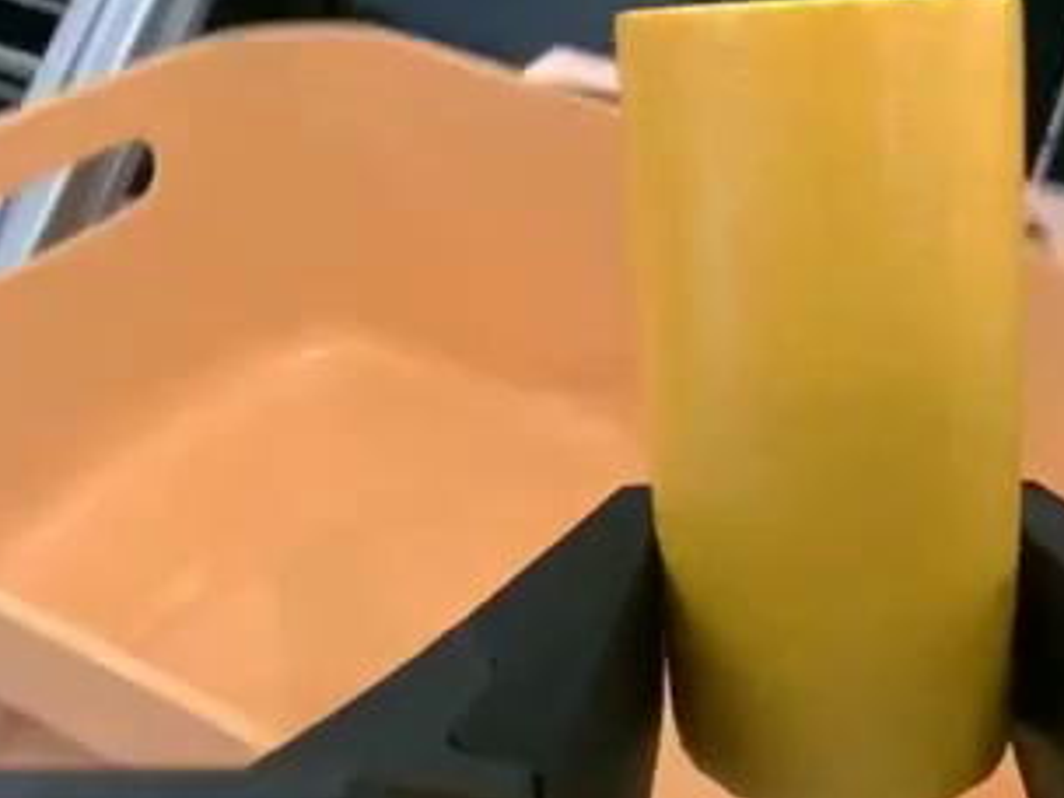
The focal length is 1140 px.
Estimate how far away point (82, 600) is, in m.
0.21
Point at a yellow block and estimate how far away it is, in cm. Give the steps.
Position in the image: (827, 372)
Edge pixels: (653, 417), (1024, 399)
Size in pixels = √((1024 - 653)² + (417 - 399)²) = 371 px
Real size ≈ 2.8 cm
Depth = focal length × real size / size in pixels = 1140 × 2.8 / 371 = 8.6 cm
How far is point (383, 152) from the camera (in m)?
0.26
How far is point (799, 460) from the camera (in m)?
0.08
